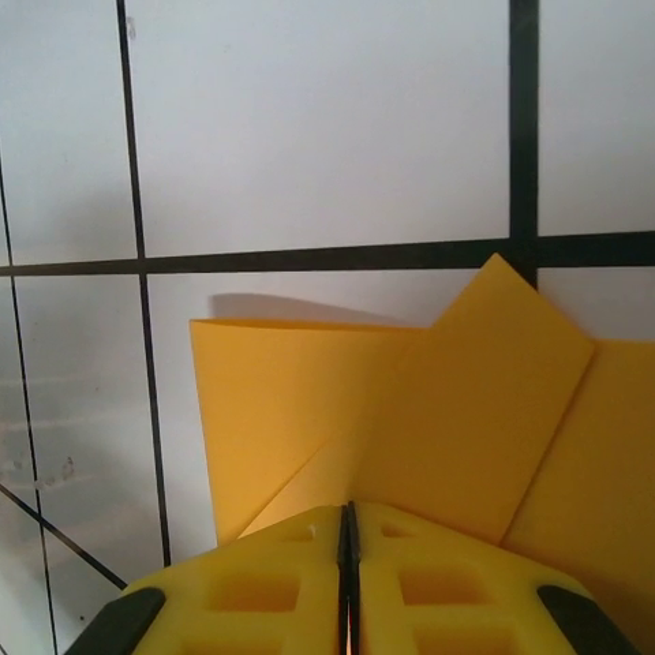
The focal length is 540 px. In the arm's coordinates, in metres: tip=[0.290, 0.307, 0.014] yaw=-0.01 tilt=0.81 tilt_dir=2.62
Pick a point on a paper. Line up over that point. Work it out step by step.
Paper: at (448, 396)
Where the gripper would land: (363, 525)
Offset right in the picture ≈ 0.018 m
Offset up in the picture ≈ 0.026 m
Picture right, in the arm's axes = (cos(yaw), sin(yaw)) = (cos(-0.01), sin(-0.01)) = (1.000, -0.010)
Picture up, in the arm's axes = (-sin(yaw), cos(yaw)) = (0.010, 1.000)
Move = offset right × picture right + offset up × picture up = 0.018 × (1.000, -0.010) + 0.026 × (0.010, 1.000) = (0.018, 0.026) m
New position = tip + move = (0.290, 0.307) + (0.018, 0.026) = (0.308, 0.333) m
Length of the move = √(0.018² + 0.026²) = 0.032 m
Lined up to begin with (within 0.02 m)? 0.032 ≥ 0.02, so no
